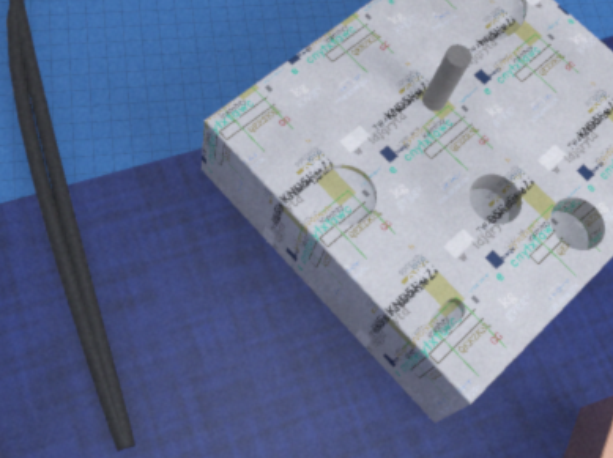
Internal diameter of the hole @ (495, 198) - 2.1 cm
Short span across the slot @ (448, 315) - 0.8 cm
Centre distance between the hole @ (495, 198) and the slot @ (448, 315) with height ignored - 5.2 cm
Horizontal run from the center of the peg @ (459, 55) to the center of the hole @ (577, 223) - 7.4 cm
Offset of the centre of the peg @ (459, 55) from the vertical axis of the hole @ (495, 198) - 4.7 cm
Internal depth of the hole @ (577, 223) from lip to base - 1.5 cm
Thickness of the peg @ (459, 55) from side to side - 1.0 cm
